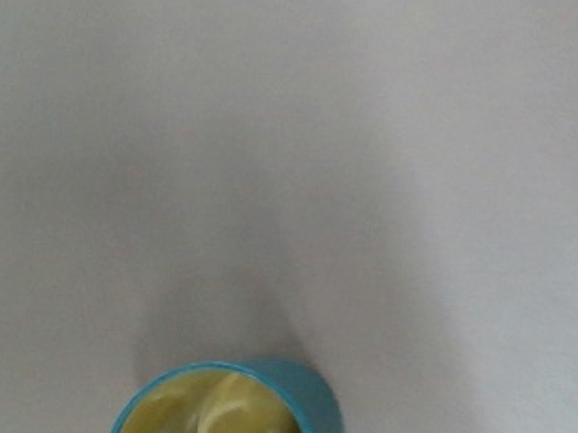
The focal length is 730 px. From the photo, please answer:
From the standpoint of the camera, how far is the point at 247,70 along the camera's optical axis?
0.389 meters

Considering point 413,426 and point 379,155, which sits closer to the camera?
point 413,426

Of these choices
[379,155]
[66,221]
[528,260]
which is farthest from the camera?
[66,221]

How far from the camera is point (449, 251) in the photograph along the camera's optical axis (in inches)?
13.87

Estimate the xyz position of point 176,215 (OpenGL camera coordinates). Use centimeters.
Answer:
(-5.7, 0.0, -38.5)

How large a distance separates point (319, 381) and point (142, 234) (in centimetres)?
12.0

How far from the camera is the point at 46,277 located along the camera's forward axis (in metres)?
0.395

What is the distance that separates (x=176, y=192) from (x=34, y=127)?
0.088 metres

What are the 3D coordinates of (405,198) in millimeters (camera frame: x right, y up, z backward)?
(59, 9, -361)

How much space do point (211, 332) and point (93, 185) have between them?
0.330ft

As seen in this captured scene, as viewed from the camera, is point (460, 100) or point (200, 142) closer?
point (460, 100)

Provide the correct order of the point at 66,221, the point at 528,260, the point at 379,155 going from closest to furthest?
1. the point at 528,260
2. the point at 379,155
3. the point at 66,221

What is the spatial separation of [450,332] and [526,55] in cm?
14.5

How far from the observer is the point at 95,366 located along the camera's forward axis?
382 mm

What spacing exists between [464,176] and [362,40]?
89 mm

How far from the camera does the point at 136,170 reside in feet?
1.290

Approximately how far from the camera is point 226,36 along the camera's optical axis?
39.4 centimetres

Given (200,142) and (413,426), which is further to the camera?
(200,142)

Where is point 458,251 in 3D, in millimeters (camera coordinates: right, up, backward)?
(83, -17, -351)

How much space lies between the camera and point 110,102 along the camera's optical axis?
0.402 meters

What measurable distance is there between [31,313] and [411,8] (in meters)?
0.252

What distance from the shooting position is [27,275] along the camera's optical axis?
39.7 centimetres

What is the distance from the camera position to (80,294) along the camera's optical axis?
38.9cm
